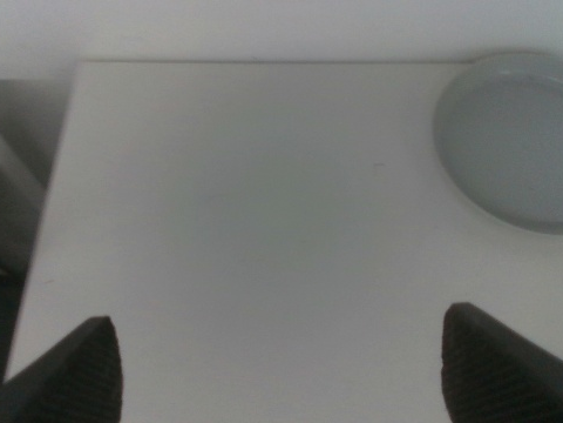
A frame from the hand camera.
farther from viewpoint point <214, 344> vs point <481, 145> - Point <481, 145>
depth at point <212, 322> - 41.2 cm
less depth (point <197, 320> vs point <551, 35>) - Point <197, 320>
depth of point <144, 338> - 40.6 cm
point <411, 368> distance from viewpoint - 39.5 cm
